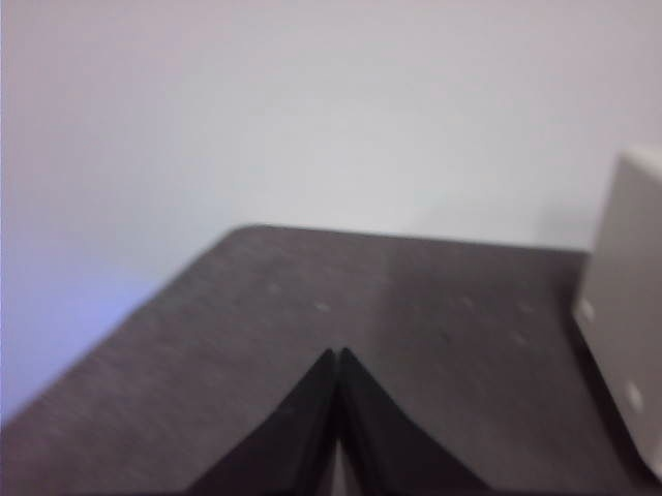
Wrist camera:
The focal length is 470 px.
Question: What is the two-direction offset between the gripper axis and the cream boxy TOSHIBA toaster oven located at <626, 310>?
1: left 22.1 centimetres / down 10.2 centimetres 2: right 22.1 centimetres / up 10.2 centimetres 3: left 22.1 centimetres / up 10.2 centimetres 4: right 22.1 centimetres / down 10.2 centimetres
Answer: 4

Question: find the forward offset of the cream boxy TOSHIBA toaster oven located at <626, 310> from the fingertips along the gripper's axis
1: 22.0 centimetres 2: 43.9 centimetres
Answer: 1

